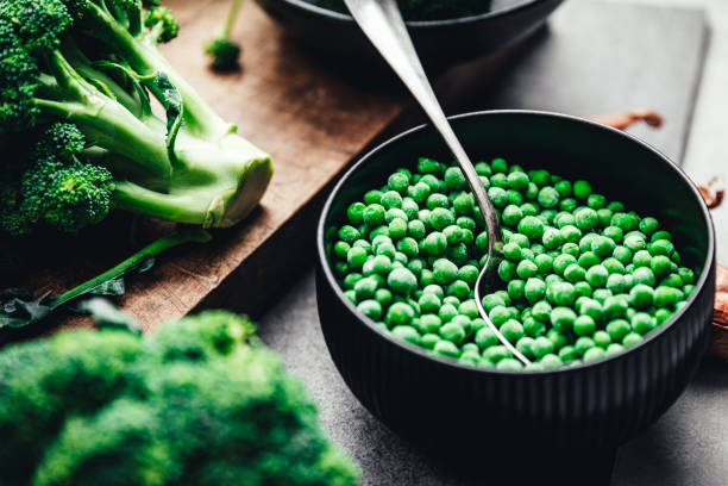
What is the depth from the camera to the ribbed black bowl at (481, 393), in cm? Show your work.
Edges: (315, 281), (716, 281)
Physical span across the line of sight ≈ 13.4 cm
Span in the image = 716 − 315 = 401 px
Focal length ≈ 1800 px
Depth = focal length × physical span / span in the image = 1800 × 13.4 / 401 = 60.1 cm
